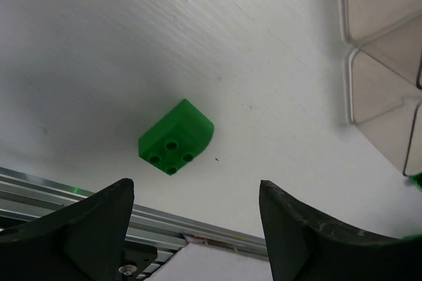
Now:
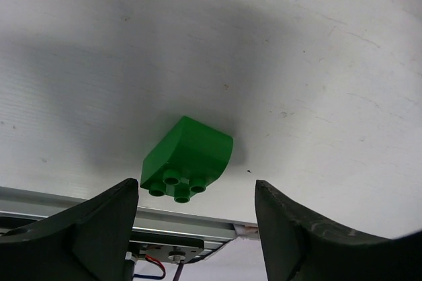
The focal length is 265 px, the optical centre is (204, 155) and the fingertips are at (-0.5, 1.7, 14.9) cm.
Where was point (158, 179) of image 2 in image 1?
[157, 148]
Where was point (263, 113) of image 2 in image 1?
[237, 105]
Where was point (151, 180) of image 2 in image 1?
[150, 149]
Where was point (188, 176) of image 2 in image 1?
[182, 147]
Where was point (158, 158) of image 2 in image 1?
[157, 133]
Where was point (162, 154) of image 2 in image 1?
[162, 129]
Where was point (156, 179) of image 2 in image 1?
[155, 148]
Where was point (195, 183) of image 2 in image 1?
[187, 152]
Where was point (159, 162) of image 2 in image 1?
[160, 134]
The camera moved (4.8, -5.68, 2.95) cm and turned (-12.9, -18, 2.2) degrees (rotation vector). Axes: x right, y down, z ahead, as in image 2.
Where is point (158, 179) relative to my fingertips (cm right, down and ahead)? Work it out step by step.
Match in image 1: (157, 148)
Lens distortion: small
Corrected for the turn = (157, 148) rotated by (12.9, 18, -2.2) degrees = (240, 87)
Disparity in y = 87 - 179 = -92 px
Pixels from centre = 87 - 155 = -68 px
Depth = (focal length * move down - pixels from centre * move ahead) / disparity = (265 * (-5.68) - (-68) * 2.95) / (-92) = (-1505.2 - (-200.6)) / (-92) = -1304.6 / (-92) = 14.2 cm
Right of the camera = (x - centre x) * depth / focal length = (158 - 204) * 14.2 / 265 = -2.5 cm
Down from the camera = (y - centre y) * depth / focal length = (179 - 155) * 14.2 / 265 = 1.3 cm
Offset = (right, down, depth) - fingertips = (-2.5, 1.3, 14.2) - (-0.5, 1.7, 14.9) = (-2.0, -0.4, -0.7) cm
Between the fingers? yes
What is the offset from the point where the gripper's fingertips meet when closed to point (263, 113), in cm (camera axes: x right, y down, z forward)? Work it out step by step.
Match in image 1: (237, 105)
Lens distortion: small
Corrected for the turn = (237, 105) rotated by (12.9, 18, -2.2) degrees = (331, 27)
Disparity in y = 27 - 113 = -86 px
Pixels from centre = 27 - 155 = -128 px
Depth = (focal length * move down - pixels from centre * move ahead) / disparity = (265 * (-5.68) - (-128) * 2.95) / (-86) = (-1505.2 - (-377.6)) / (-86) = -1127.6 / (-86) = 13.1 cm
Right of the camera = (x - centre x) * depth / focal length = (263 - 204) * 13.1 / 265 = 2.9 cm
Down from the camera = (y - centre y) * depth / focal length = (113 - 155) * 13.1 / 265 = -2.1 cm
Offset = (right, down, depth) - fingertips = (2.9, -2.1, 13.1) - (-0.5, 1.7, 14.9) = (3.4, -3.8, -1.8) cm
Between the fingers? no
